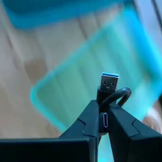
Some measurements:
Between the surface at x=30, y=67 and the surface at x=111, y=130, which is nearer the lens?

the surface at x=111, y=130

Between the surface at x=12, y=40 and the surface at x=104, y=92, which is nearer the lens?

the surface at x=104, y=92

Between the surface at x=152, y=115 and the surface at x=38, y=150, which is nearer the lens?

the surface at x=38, y=150

